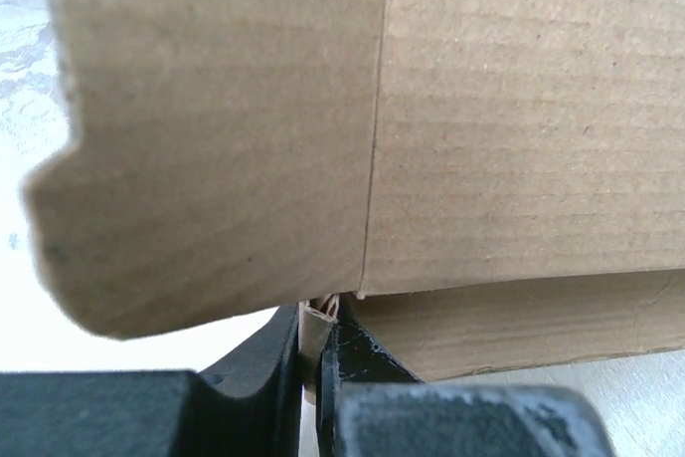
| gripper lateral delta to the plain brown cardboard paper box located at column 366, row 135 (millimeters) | right 12 |
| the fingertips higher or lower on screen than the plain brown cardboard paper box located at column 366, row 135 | lower |
